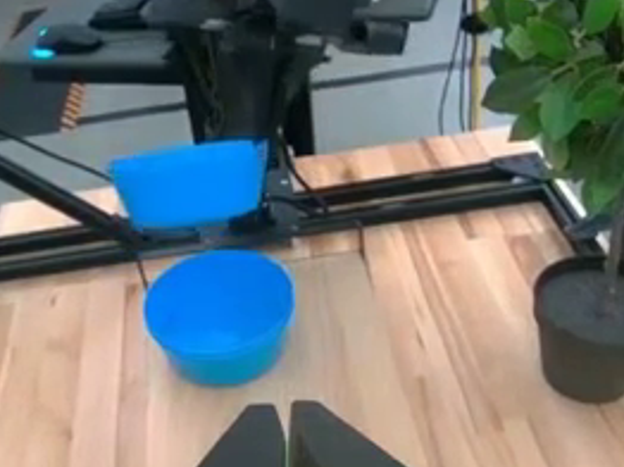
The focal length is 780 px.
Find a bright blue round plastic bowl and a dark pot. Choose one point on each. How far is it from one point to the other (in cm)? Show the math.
Bright blue round plastic bowl: at (222, 296), depth ≈ 64.3 cm
Dark pot: at (603, 334), depth ≈ 66.5 cm
Offset across the image ≈ 33.1 cm
Depth offset = 66.5 − 64.3 = 2.2 cm
Straight-line distance = √(offset across the image² + depth offset²) = √(33.1² + 2.2²) = 33.2 cm
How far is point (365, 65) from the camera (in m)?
2.99
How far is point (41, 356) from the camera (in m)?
0.88
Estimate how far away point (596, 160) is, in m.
0.50
